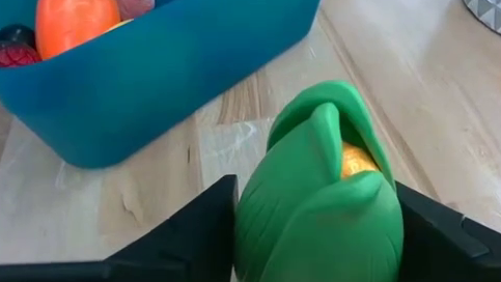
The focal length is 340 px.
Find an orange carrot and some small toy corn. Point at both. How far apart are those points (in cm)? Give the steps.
Orange carrot: at (72, 9), depth ≈ 15.5 cm
Small toy corn: at (319, 205), depth ≈ 6.8 cm
Gap in the image plane ≈ 12.7 cm
Depth gap = 15.5 - 6.8 = 8.7 cm
Total distance = √(gap in the image plane² + depth gap²) = √(12.7² + 8.7²) = 15.4 cm
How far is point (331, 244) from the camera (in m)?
0.069
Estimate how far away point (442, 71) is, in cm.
21.1
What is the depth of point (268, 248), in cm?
7.6
